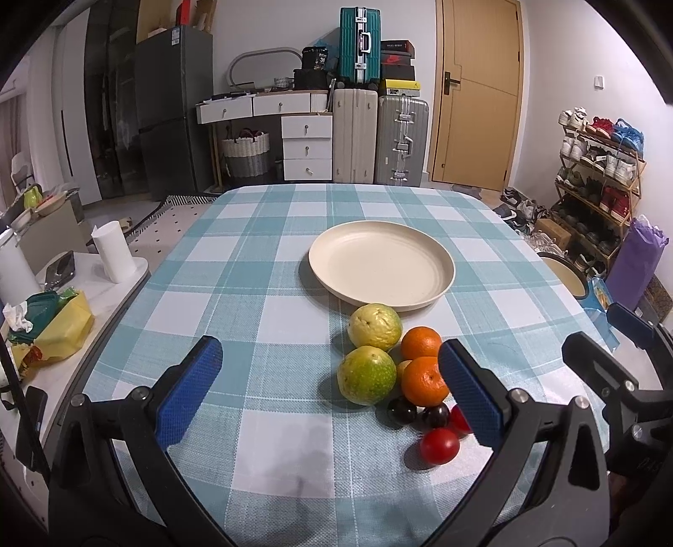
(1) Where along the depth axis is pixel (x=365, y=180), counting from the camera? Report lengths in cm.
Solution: 176.0
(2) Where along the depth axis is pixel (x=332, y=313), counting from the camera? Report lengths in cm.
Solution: 29.0
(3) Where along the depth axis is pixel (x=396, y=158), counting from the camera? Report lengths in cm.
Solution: 163.4
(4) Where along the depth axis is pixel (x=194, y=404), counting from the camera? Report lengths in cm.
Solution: 7.7
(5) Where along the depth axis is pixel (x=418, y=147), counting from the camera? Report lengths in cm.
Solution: 157.8
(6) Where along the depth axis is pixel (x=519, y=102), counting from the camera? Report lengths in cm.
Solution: 161.0
